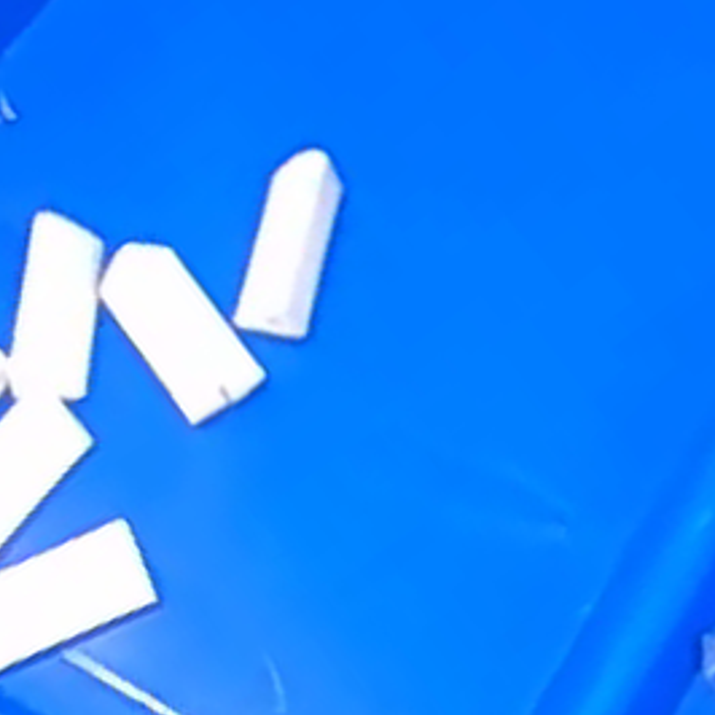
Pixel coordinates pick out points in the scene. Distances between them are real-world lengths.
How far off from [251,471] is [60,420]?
4.7cm

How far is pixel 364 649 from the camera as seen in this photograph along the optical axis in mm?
415

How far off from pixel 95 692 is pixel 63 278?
103 millimetres

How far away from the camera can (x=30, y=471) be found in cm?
43.2

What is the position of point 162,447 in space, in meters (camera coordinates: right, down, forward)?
(-0.047, 0.022, 0.438)

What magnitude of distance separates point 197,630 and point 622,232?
16.3 centimetres

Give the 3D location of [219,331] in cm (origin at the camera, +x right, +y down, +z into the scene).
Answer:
(-3.4, -0.6, 44.8)

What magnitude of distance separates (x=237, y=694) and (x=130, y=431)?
0.07 m

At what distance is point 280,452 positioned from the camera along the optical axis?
0.44 metres

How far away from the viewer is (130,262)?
45.0 cm

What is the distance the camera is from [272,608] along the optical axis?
420 millimetres

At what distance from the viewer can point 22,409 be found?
437 mm

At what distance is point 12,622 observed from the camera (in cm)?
41.6

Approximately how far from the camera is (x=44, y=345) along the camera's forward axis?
0.44m

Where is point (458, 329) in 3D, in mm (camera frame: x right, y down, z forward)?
(26, -7, 466)

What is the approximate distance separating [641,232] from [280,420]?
0.384ft

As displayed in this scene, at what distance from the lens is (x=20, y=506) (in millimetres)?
428
